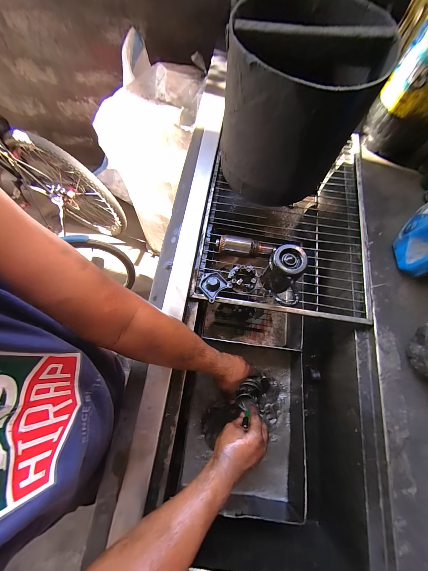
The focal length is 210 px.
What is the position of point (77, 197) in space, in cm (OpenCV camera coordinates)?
(-78.8, -50.7, 122.2)

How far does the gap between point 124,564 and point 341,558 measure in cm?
44.4

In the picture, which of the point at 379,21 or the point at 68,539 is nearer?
the point at 379,21

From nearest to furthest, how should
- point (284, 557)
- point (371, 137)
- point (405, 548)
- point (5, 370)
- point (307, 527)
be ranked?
point (5, 370)
point (405, 548)
point (284, 557)
point (307, 527)
point (371, 137)

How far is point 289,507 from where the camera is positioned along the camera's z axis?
1.570 ft

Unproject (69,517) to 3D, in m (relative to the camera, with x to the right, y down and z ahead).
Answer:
(-0.685, 1.099, 1.003)

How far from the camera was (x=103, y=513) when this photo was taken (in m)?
0.358

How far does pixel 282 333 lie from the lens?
25.97 inches

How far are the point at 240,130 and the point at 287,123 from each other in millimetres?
117

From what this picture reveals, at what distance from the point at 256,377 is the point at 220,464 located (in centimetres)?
23.5

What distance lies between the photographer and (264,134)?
0.398 metres

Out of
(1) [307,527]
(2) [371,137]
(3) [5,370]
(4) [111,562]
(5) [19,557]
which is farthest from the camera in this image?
(5) [19,557]

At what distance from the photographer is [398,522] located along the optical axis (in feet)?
1.209

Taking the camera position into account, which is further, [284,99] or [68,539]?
[68,539]

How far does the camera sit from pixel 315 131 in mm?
378

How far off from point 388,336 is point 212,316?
1.449ft

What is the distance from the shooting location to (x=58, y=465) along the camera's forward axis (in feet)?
0.787

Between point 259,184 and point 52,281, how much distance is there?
47.4 centimetres

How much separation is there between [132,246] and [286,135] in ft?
4.268

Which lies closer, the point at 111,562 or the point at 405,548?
the point at 111,562

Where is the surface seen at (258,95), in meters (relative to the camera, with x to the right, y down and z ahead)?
(0.074, -0.317, 0.352)

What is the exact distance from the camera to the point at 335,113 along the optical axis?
350mm

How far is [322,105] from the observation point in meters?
0.333
